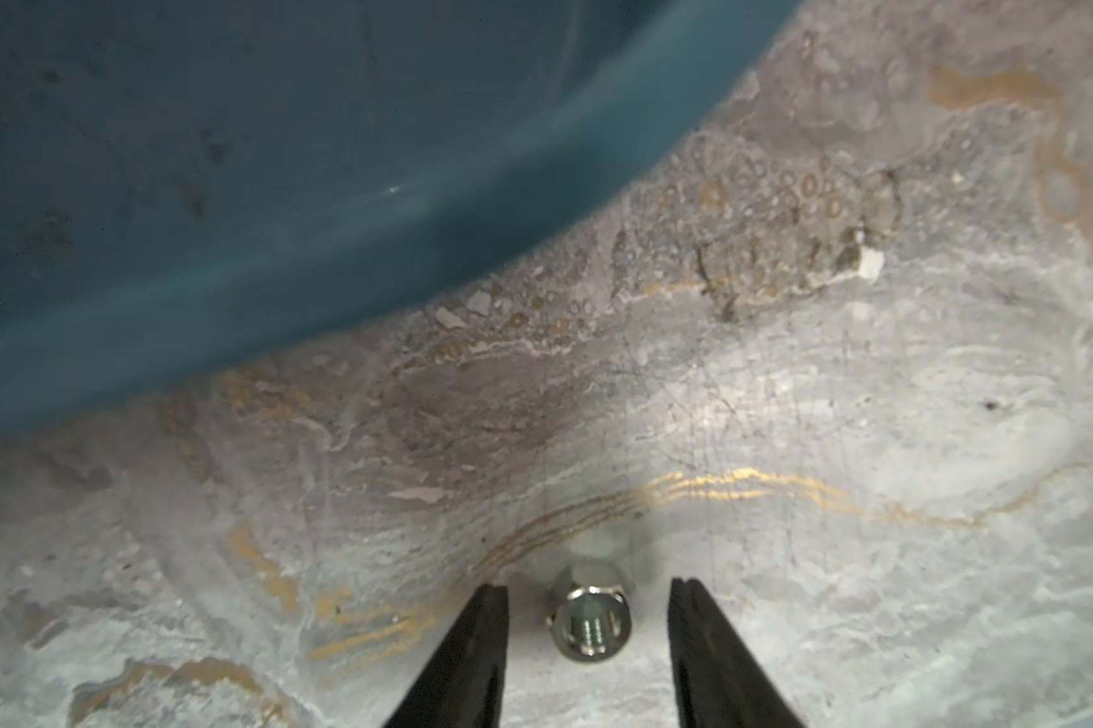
How far should the jaws open to grab the nut? Answer: My estimate is 0.019 m.
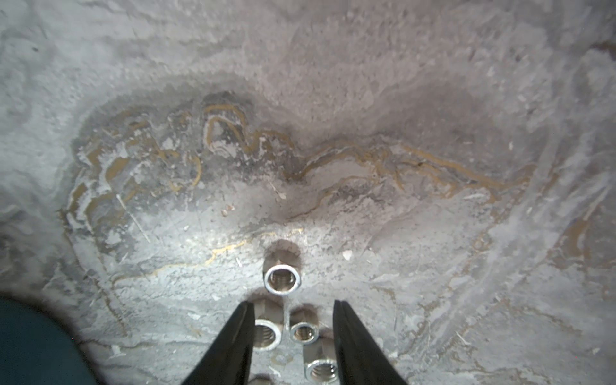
How far should the jaws open to grab the small nut at (302, 318)? Answer: My estimate is 0.016 m.
